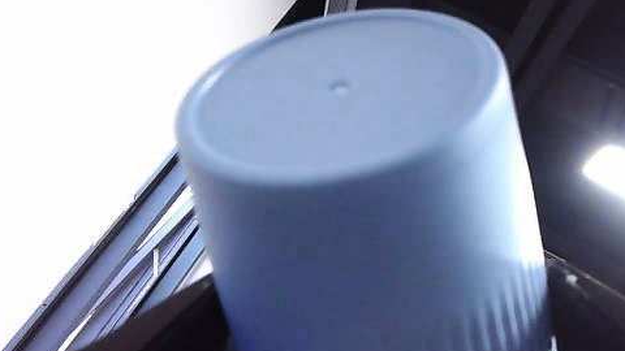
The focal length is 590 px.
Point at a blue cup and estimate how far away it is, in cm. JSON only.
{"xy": [352, 155], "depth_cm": 8.9}
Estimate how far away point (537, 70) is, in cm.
209.6
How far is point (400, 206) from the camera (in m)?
0.088
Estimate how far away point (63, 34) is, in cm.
73.5
